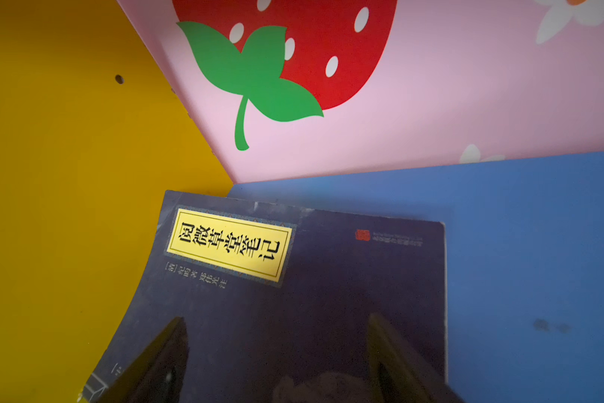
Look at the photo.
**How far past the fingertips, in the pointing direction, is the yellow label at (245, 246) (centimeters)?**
6.0 cm.

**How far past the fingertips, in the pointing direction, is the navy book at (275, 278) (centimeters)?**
4.0 cm.

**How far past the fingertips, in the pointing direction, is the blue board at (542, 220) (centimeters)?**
3.8 cm.

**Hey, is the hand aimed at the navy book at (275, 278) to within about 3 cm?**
Yep.

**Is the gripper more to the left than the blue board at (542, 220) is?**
Yep.

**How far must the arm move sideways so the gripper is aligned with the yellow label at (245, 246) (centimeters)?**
Left: 1.8 cm.

